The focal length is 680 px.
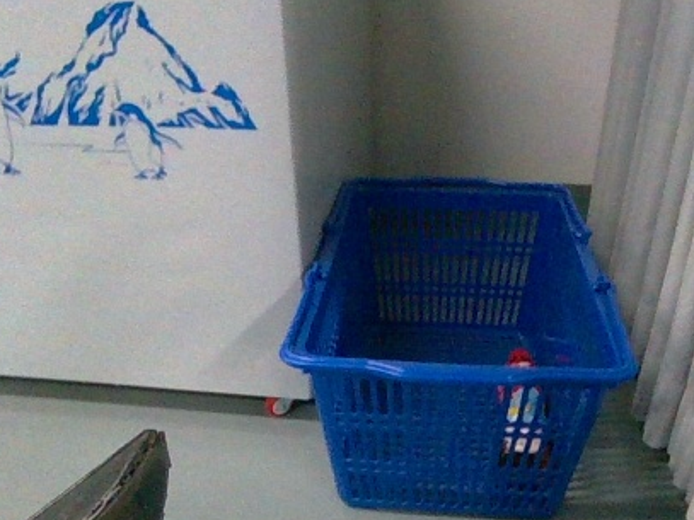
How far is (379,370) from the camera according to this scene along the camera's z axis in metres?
0.648

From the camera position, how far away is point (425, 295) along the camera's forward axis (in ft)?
3.540

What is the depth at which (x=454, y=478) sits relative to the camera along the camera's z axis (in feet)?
2.473

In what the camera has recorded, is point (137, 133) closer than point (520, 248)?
Yes

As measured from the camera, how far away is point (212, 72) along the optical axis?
0.701 meters

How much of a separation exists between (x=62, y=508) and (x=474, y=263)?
3.261ft

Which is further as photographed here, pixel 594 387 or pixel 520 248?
pixel 520 248

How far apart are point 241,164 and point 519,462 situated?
0.447 metres

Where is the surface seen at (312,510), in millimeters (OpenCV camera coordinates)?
(-41, 305, 811)

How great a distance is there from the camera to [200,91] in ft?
2.332

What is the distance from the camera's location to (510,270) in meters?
1.042

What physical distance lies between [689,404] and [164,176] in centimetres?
64.3

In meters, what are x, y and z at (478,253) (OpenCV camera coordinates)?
(0.202, -0.010, 1.038)

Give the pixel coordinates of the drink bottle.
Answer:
(524, 408)

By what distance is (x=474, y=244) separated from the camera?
3.392ft

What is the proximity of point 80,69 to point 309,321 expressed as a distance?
0.347 m

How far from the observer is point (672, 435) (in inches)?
31.15
